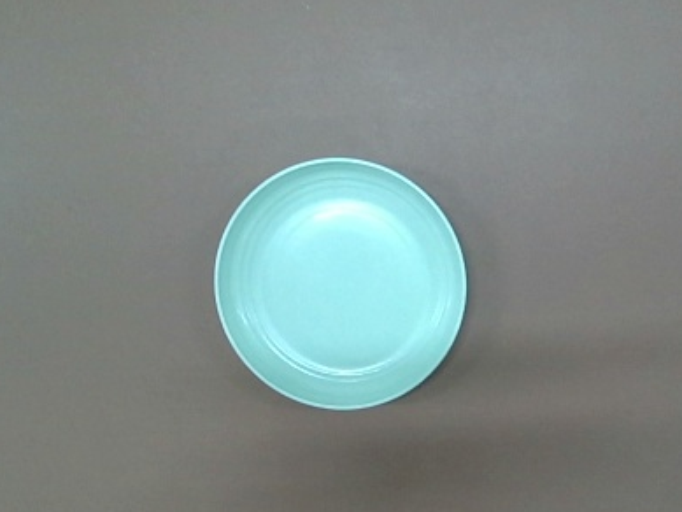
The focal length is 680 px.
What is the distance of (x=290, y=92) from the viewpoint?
55.4 cm

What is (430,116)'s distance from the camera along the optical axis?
0.54 meters

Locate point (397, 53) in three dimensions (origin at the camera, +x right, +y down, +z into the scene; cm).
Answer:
(4.5, -15.6, 53.9)

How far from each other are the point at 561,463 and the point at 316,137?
0.34m

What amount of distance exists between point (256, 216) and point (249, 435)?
186 millimetres

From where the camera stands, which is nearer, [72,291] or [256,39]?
[256,39]

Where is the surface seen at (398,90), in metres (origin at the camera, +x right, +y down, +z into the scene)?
(0.047, -0.128, 0.541)

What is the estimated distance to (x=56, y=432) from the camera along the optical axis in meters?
0.61

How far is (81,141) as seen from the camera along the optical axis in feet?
1.91

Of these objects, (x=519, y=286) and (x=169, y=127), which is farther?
(x=169, y=127)

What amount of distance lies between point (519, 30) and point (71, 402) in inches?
18.86

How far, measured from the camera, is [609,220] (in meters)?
0.52

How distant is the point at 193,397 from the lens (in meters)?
0.58

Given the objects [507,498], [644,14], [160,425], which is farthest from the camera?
[160,425]

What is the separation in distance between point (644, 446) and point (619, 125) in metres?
0.26

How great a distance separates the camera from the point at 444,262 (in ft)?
1.75

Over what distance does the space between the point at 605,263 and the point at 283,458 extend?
314 mm

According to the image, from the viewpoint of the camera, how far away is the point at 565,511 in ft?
1.78

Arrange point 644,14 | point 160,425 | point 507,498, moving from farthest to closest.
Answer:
1. point 160,425
2. point 507,498
3. point 644,14

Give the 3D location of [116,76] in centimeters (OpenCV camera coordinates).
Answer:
(-17.4, -14.0, 57.5)

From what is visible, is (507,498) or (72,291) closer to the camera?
(507,498)

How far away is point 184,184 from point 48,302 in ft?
0.51

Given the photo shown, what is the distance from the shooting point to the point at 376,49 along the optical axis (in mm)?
542
